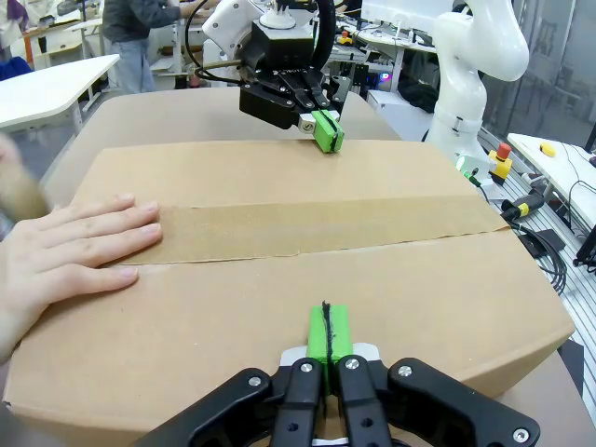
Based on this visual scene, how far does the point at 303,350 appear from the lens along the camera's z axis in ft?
0.393

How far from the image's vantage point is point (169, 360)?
132mm

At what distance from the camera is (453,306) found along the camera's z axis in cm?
16.6

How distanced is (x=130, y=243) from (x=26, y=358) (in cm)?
9.4

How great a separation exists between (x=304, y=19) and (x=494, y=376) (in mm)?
366

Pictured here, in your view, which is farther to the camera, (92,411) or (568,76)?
(568,76)

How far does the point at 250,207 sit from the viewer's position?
0.233 m

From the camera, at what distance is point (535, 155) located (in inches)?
32.74

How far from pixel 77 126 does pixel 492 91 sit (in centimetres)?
360.4

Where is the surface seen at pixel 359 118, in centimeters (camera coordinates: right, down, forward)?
(12.7, -21.3, 63.3)

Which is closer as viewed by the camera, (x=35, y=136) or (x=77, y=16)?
(x=35, y=136)

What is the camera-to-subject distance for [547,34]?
6.756ft

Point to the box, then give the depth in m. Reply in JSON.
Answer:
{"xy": [186, 307], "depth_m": 0.154}

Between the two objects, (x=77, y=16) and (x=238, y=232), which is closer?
(x=238, y=232)

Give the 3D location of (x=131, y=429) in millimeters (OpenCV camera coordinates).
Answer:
(-66, 81, 107)

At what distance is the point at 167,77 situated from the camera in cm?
329.9

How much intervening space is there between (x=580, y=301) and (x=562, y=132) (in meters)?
2.610

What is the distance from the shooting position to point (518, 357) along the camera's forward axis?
144 mm
